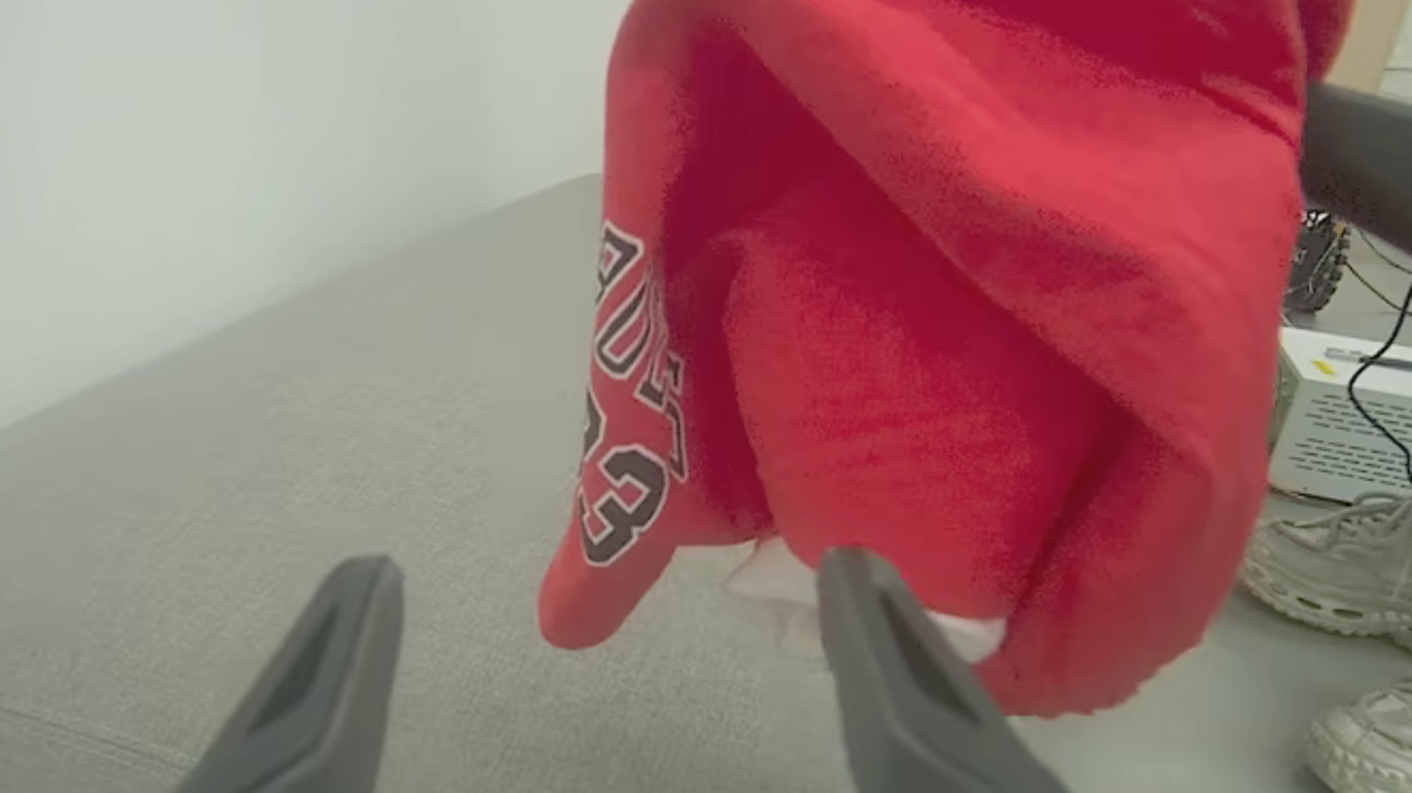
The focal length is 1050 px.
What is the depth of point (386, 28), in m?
1.01
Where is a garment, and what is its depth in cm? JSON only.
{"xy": [950, 204], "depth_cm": 14.8}
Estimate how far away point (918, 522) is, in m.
0.17
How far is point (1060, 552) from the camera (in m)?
0.17
